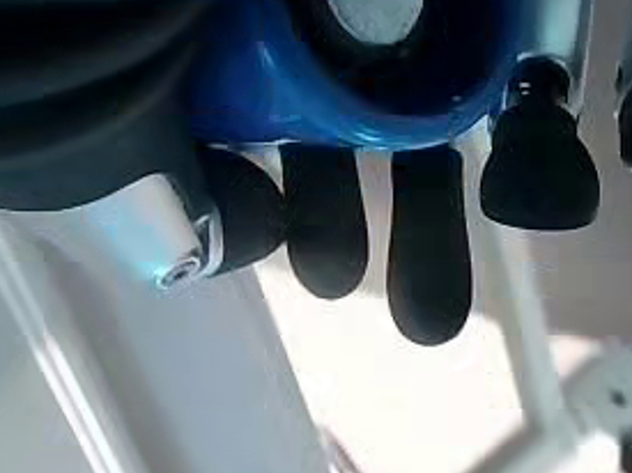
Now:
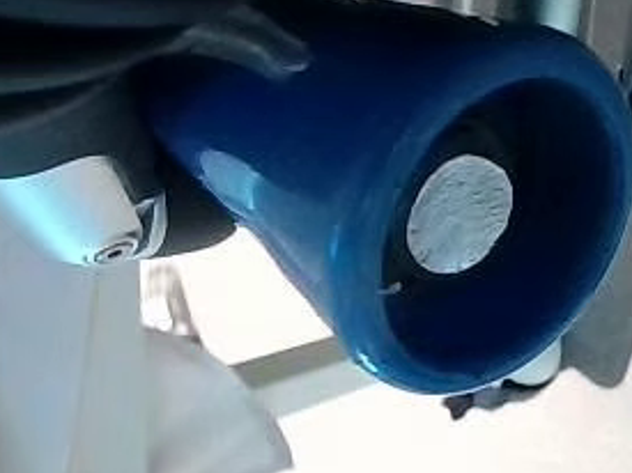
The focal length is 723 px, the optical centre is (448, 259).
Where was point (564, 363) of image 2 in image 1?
out of view
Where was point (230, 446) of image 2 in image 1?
out of view
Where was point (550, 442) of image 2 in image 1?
out of view
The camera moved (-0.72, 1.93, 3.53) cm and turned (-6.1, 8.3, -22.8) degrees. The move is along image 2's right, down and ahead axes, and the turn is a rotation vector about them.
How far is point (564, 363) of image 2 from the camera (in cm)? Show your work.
Same point in image 1: out of view, so can't triangulate
Depth: about 63.4 cm
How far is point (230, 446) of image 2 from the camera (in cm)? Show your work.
Same point in image 1: out of view, so can't triangulate
Depth: about 42.6 cm
